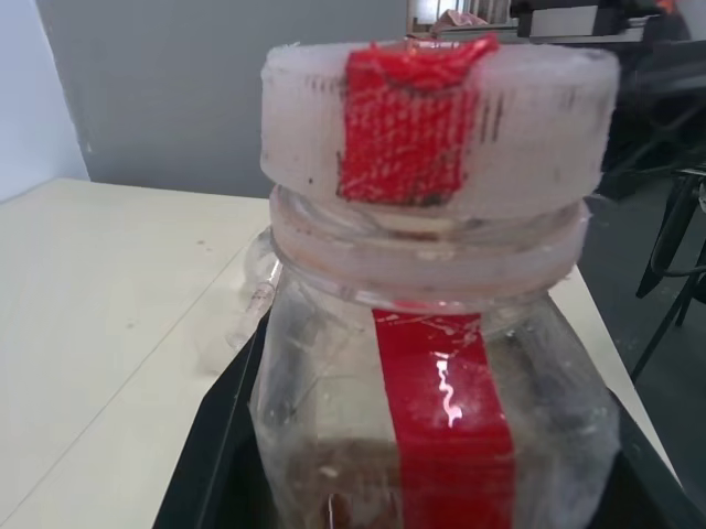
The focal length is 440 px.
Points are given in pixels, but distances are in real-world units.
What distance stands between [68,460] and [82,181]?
0.57 metres

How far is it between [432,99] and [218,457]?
55 mm

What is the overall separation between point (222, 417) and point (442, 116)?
0.171 feet

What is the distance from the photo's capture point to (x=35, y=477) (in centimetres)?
25.8

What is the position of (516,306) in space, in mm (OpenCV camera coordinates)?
(25, 6, 67)

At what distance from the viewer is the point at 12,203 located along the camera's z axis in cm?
62.3

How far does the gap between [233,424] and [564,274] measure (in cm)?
5.6

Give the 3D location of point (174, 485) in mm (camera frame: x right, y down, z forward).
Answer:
(-24, 30, 57)

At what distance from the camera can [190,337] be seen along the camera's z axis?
0.37 metres

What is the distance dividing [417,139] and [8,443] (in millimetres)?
346

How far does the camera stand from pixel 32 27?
2.165 ft

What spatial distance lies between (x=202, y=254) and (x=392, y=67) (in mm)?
480

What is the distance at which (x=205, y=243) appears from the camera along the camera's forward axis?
523mm

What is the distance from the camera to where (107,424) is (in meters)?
0.29

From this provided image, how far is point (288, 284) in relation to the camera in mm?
69

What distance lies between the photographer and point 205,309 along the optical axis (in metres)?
0.41

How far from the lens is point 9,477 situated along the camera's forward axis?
258mm

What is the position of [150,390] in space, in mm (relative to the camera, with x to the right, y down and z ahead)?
(-151, 93, 319)
